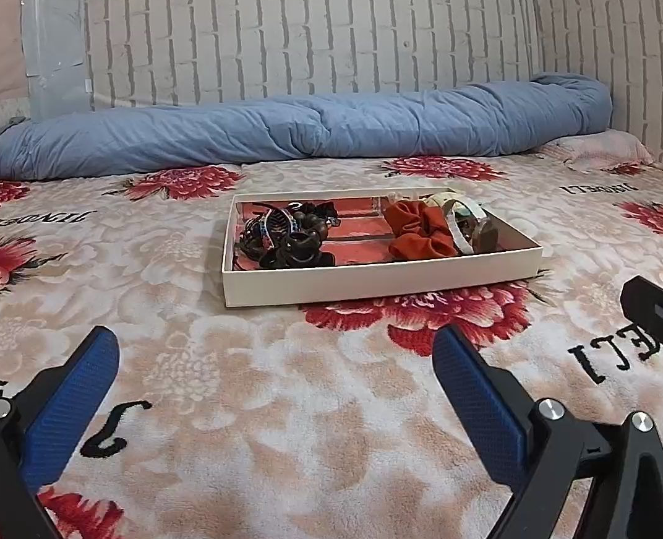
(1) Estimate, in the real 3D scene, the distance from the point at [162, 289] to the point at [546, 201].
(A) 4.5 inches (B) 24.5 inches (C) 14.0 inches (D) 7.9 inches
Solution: B
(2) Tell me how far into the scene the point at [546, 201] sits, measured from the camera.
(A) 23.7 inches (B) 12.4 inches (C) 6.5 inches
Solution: A
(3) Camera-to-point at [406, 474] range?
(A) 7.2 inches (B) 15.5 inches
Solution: A
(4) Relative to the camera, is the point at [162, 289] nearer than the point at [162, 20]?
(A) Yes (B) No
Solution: A
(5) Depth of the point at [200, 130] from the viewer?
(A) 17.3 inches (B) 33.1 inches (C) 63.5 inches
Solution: B
